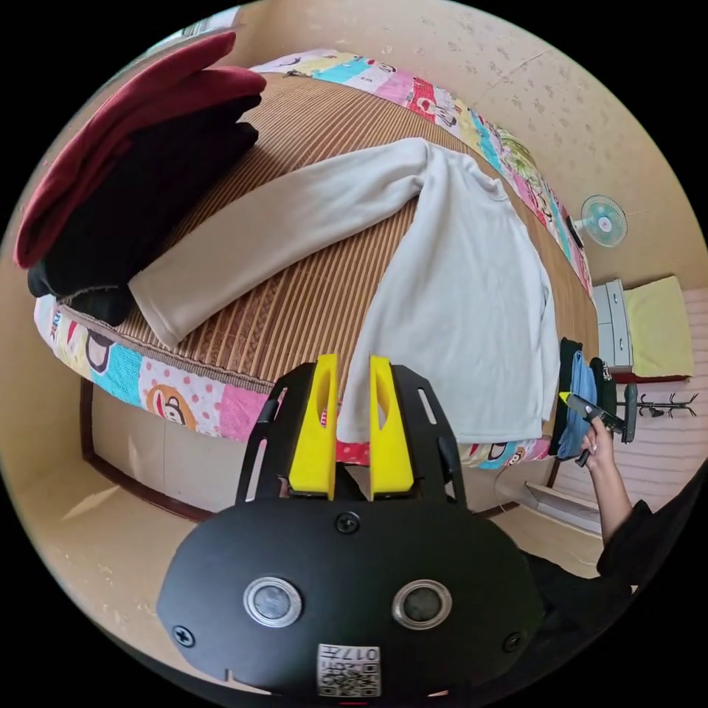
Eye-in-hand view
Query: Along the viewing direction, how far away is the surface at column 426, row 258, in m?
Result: 0.286 m.
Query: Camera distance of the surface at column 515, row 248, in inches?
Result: 15.2 in.
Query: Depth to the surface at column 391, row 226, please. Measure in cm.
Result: 27.9 cm.
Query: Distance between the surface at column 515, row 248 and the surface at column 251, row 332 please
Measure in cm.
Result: 60.4 cm.
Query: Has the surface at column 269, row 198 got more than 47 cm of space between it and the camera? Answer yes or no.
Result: No.
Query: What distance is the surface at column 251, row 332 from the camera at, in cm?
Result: 21.4 cm.
